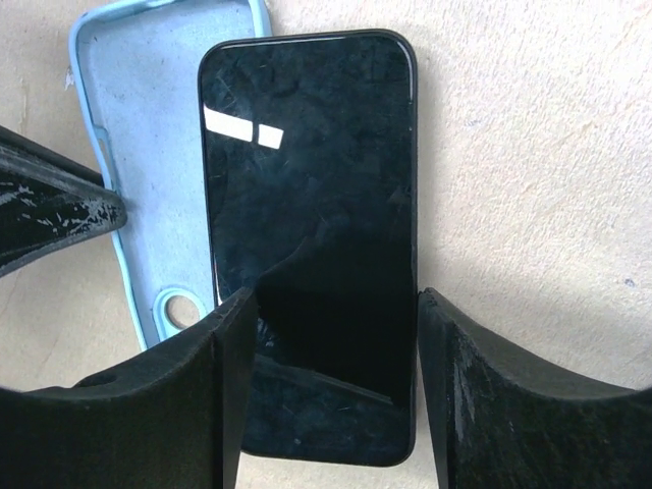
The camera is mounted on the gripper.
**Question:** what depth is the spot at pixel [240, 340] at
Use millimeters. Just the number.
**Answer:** 120

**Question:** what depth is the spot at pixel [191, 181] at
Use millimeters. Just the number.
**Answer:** 174

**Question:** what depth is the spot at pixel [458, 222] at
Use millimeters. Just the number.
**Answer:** 149

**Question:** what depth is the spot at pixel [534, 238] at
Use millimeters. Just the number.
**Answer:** 143

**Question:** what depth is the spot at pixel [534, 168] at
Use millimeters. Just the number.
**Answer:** 139

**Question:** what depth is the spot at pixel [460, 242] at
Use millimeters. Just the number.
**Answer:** 150

